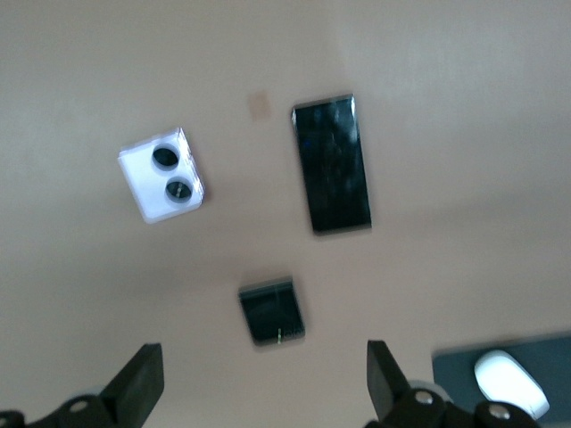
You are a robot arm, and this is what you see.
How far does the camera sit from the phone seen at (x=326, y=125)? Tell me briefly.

I'd estimate 39.4 centimetres.

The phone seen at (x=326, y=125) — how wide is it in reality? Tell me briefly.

It's about 7.1 centimetres across.

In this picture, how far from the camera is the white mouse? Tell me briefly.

Its depth is about 45.8 centimetres.

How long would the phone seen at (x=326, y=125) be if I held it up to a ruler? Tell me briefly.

Maybe 15.7 centimetres.

